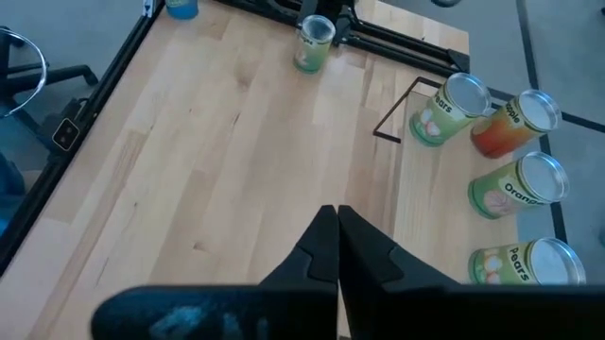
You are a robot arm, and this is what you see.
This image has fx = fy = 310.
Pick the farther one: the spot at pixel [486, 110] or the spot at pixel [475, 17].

The spot at pixel [475, 17].

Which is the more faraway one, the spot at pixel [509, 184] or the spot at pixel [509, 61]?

The spot at pixel [509, 61].

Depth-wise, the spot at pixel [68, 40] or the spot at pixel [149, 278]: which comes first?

The spot at pixel [149, 278].

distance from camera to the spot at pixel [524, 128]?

Around 43.0 cm.

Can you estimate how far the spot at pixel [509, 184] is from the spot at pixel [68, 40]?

Around 195.3 cm.

